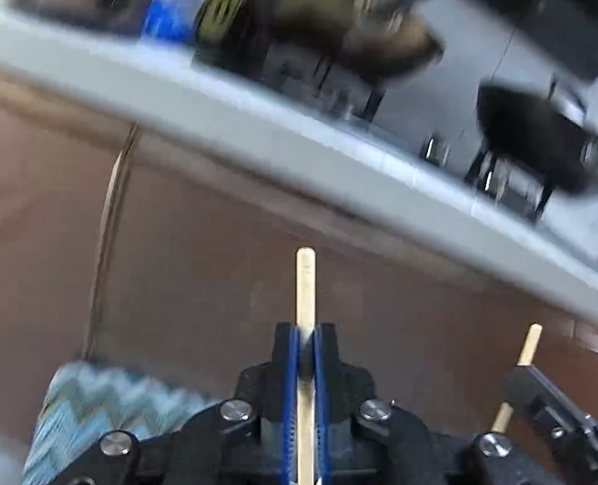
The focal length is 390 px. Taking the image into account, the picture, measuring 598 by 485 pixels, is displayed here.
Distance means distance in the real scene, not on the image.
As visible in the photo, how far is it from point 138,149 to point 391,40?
33.6 cm

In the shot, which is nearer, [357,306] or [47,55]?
[47,55]

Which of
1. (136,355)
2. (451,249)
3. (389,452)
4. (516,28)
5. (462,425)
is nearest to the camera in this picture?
(389,452)

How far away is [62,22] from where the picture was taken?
0.279 metres

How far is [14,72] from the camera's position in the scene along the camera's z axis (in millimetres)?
254

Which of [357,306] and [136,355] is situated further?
[136,355]

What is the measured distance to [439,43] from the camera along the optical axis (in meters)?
0.457

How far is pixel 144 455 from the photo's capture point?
6.8 centimetres

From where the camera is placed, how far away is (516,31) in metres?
0.740

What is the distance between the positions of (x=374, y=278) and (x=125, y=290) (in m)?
0.249

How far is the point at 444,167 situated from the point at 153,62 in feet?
1.203

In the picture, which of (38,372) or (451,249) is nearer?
(451,249)

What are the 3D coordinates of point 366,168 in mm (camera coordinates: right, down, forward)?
(54, -60, 306)

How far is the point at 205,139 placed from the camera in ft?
0.962

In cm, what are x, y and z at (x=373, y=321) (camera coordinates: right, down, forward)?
(7.7, 8.1, 38.9)

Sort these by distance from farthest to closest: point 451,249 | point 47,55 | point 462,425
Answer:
point 462,425, point 451,249, point 47,55

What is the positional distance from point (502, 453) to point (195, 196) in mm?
301

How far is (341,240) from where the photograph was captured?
0.343 meters

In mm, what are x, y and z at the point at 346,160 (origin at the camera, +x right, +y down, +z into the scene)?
(38, -65, 303)

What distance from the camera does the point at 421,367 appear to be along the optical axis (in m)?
0.428

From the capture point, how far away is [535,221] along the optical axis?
0.581 m

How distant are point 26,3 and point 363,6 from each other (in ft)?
1.233

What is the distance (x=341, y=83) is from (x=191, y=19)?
0.856 feet
